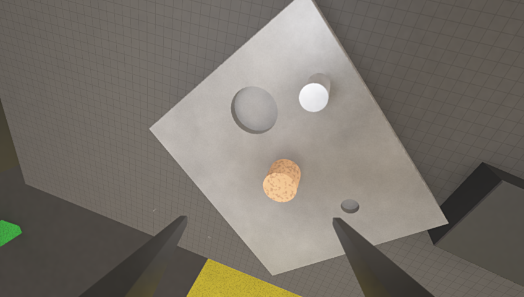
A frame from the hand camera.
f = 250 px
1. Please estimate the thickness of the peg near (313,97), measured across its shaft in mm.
15
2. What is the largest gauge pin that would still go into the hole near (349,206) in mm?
13
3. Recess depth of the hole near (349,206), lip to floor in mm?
5
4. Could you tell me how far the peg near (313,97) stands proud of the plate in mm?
34
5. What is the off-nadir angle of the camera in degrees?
29
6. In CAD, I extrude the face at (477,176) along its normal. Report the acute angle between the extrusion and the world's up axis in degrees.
90
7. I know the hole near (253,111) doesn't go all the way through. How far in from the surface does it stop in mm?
7
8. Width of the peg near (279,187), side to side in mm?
23
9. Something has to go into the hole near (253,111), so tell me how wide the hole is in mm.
34
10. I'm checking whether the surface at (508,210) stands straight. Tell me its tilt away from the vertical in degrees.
90
